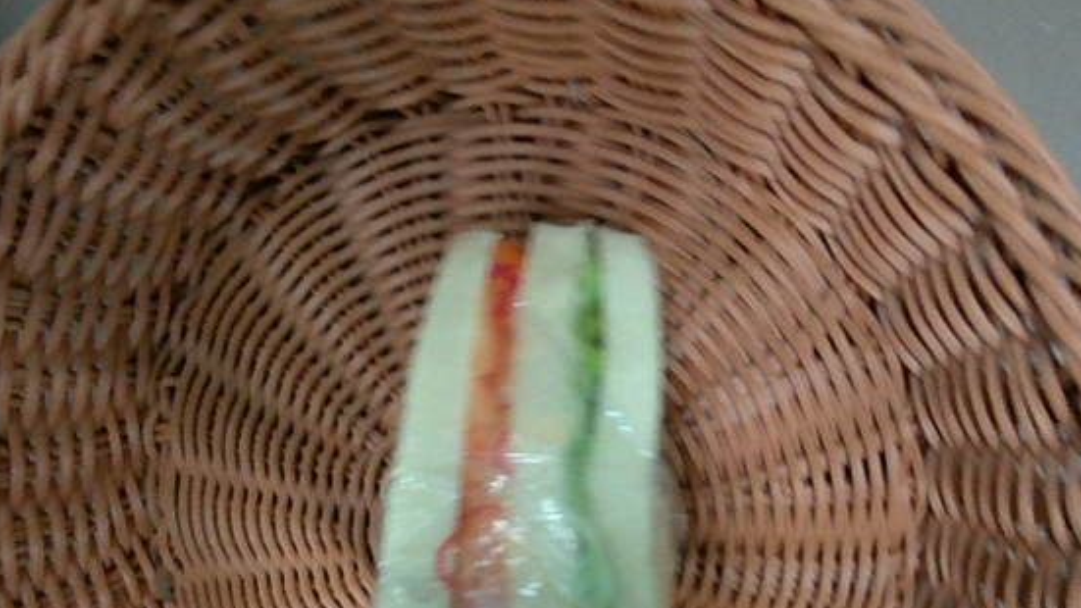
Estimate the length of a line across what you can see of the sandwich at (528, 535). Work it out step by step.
Real size ≈ 4.8 cm
Endpoints: (384, 530), (666, 541)
Size in pixels = sqrt((666 - 384)^2 + (541 - 530)^2) = 282 px
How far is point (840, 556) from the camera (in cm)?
19.2
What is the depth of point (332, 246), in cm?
19.8
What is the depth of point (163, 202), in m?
0.189
